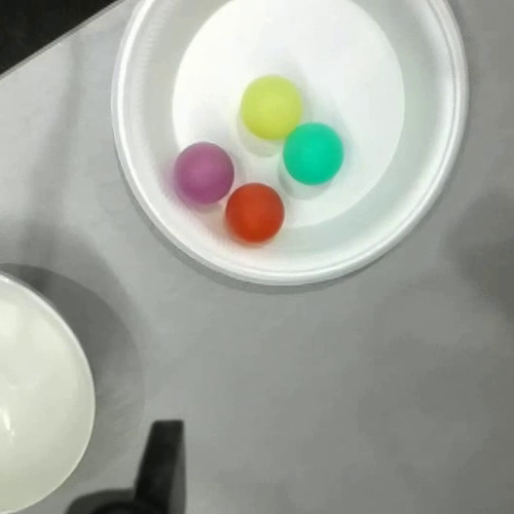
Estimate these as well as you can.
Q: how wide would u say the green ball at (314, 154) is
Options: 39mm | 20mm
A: 39mm
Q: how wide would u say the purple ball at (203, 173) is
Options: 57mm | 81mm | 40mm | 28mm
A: 40mm
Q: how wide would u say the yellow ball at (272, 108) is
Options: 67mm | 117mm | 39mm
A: 39mm
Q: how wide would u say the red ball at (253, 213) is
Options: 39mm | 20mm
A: 39mm
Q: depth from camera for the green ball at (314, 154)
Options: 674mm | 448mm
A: 448mm
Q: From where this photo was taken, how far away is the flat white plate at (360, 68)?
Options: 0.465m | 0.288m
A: 0.465m
